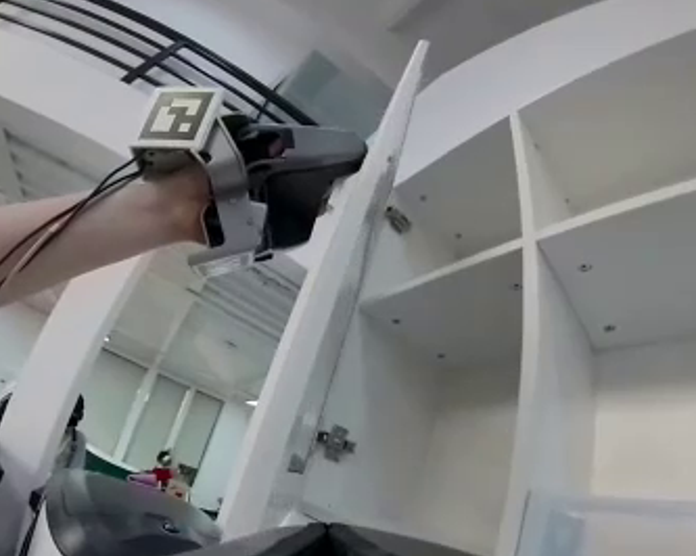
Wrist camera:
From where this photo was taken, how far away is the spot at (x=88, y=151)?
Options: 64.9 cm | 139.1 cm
139.1 cm
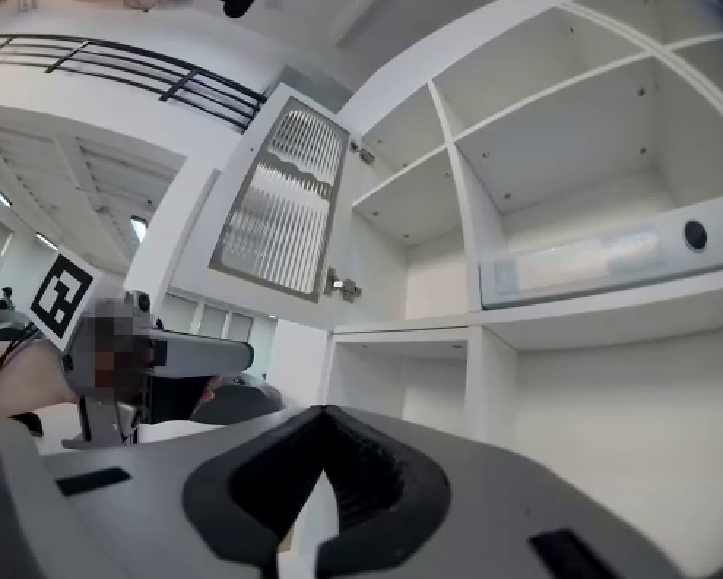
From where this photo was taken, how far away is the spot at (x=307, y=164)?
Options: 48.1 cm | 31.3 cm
48.1 cm
